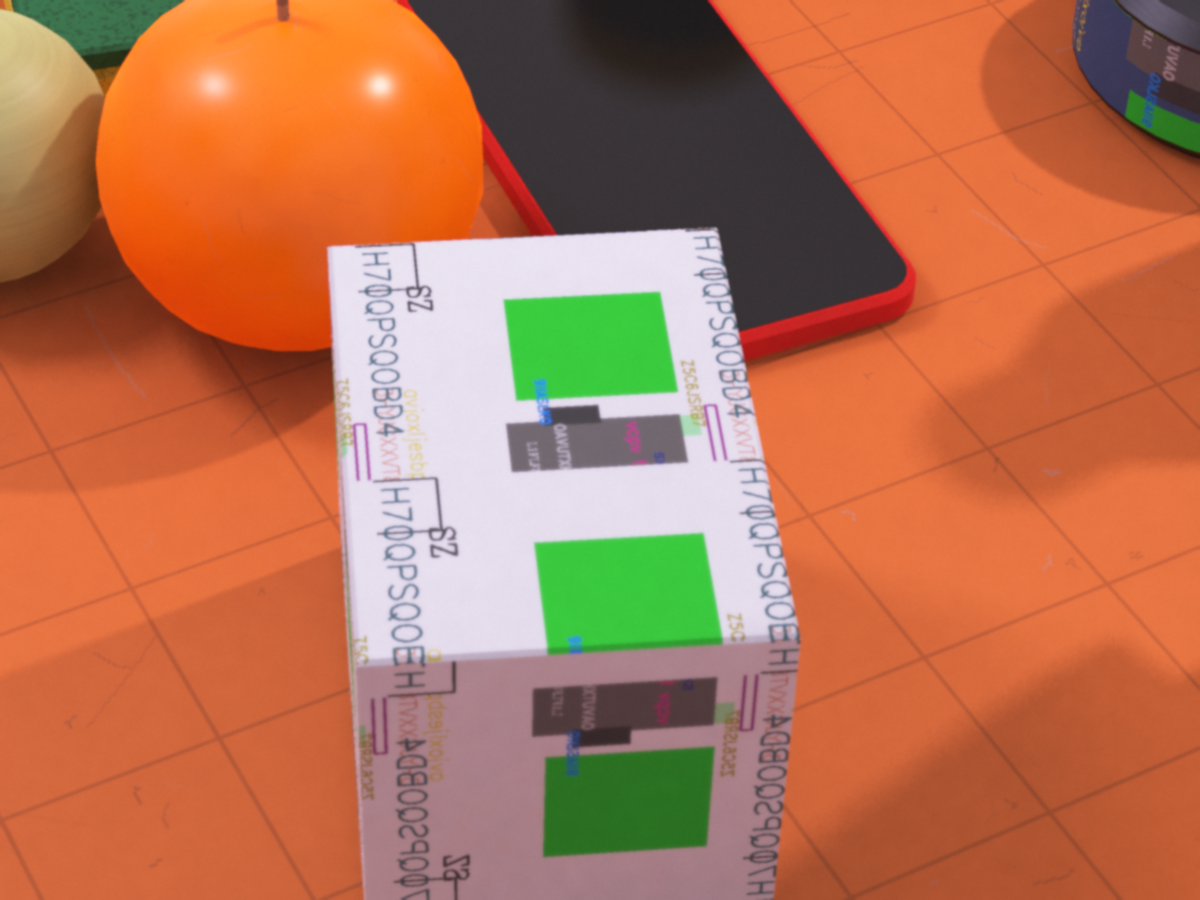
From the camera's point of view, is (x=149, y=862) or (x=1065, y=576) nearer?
(x=149, y=862)

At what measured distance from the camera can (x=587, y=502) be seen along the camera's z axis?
1.667 ft

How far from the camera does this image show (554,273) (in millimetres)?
548

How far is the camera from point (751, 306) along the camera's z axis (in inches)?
25.46

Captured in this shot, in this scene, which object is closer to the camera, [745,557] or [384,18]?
[745,557]

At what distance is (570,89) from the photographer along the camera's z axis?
697 mm

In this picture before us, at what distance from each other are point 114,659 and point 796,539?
133mm

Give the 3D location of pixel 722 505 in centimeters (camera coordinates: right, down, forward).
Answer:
(2.0, 0.9, 50.8)

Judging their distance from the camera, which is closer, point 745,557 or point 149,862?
point 745,557

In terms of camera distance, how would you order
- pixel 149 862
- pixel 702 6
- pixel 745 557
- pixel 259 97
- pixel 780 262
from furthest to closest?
pixel 702 6 → pixel 780 262 → pixel 259 97 → pixel 149 862 → pixel 745 557

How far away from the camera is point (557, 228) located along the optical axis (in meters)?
0.663

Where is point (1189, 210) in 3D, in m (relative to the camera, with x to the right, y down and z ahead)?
(0.129, -0.052, 0.685)

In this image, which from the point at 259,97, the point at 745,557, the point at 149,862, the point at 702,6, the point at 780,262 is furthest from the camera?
the point at 702,6

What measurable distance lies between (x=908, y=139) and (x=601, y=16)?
3.01 inches

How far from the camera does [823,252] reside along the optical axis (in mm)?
659

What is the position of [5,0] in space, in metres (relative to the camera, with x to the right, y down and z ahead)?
(-0.136, -0.103, 0.717)

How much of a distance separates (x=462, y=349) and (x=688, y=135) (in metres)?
0.167

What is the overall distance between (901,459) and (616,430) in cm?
12.2

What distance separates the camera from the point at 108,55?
26.66 inches

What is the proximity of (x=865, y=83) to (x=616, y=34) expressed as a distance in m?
0.058

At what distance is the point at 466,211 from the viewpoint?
623 millimetres

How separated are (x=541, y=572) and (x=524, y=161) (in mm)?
199

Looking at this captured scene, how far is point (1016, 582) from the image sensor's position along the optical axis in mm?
604
